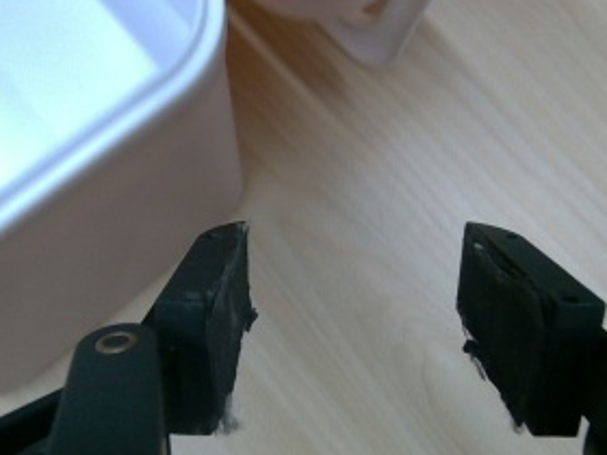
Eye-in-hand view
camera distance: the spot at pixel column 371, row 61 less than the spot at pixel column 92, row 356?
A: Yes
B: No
B: No
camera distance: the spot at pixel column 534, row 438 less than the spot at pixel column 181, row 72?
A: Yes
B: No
B: No
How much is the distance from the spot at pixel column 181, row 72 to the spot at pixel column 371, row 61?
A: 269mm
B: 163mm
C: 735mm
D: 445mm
B: 163mm
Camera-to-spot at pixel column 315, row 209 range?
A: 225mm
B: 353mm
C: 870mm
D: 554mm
A: 225mm
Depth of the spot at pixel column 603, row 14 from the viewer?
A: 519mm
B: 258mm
B: 258mm
